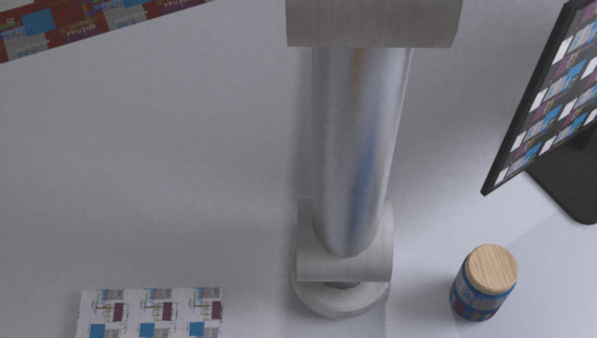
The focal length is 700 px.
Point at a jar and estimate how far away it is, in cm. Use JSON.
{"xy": [484, 282], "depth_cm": 78.4}
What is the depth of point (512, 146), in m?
0.726
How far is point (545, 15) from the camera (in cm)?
112.8
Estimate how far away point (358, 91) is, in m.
0.512
